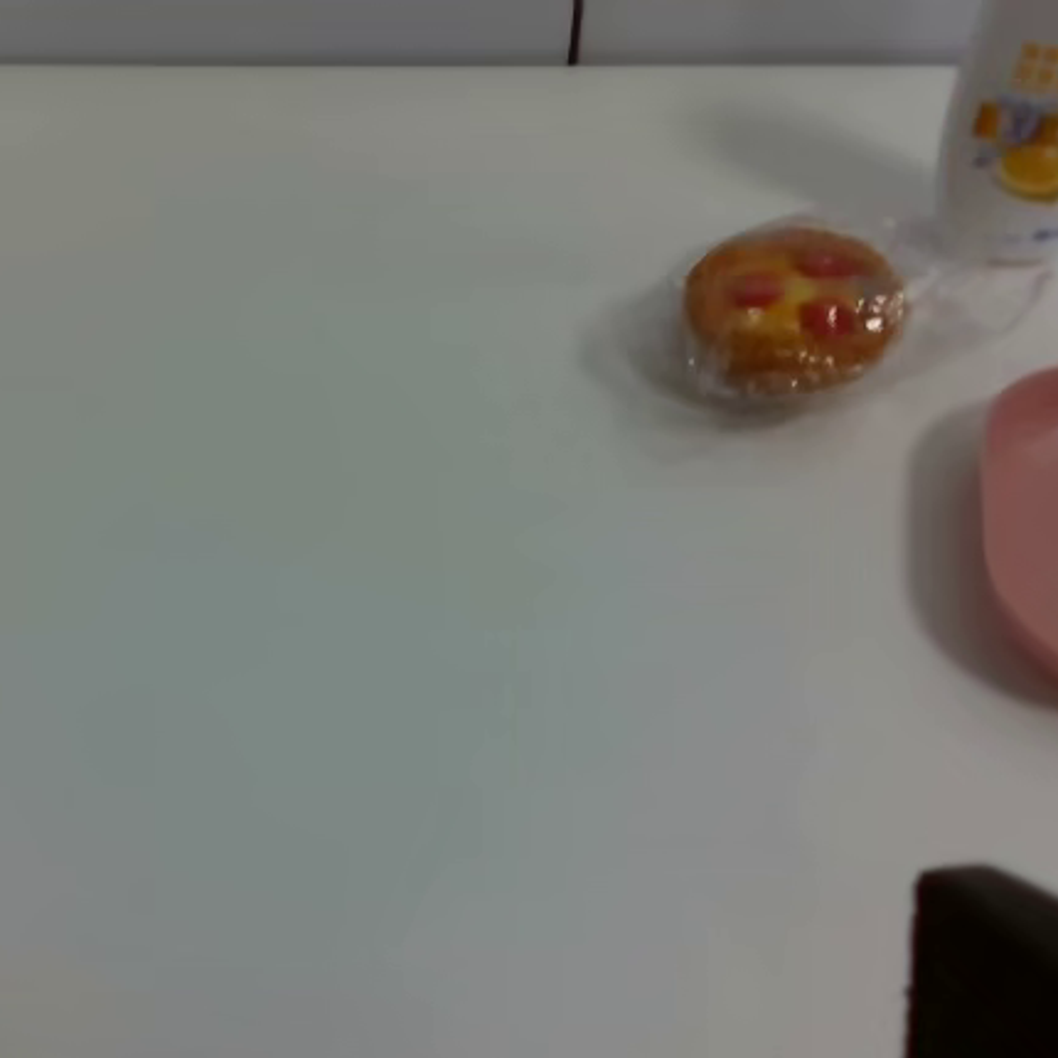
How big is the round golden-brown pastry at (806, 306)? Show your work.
Physical span: about 7.3 cm
Edge pixels: (692, 332), (903, 285)
Span in pixels = sqrt((903 - 692)^2 + (332 - 285)^2) = 216 px
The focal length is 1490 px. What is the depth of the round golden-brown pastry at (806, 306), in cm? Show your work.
Depth = focal length * physical span / span in pixels = 1490 * 7.3 / 216 = 50.4 cm
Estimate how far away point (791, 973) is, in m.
0.378
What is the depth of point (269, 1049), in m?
0.368
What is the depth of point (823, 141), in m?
0.613
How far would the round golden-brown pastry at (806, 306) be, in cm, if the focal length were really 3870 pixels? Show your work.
Depth = focal length * physical span / span in pixels = 3870 * 7.3 / 216 = 130.8 cm
